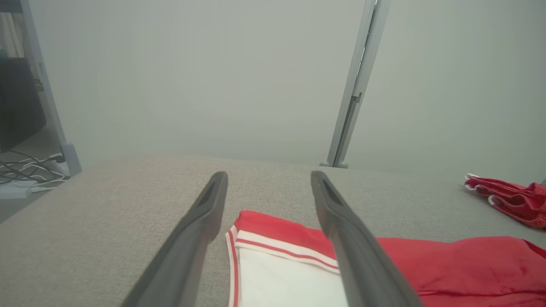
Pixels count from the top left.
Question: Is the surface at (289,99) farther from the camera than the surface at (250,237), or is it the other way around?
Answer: the surface at (289,99)

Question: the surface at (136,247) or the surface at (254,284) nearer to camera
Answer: the surface at (254,284)

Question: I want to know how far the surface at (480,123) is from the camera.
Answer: about 74.6 centimetres

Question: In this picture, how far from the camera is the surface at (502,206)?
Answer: about 36.3 centimetres

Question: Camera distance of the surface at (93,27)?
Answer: about 55.5 centimetres

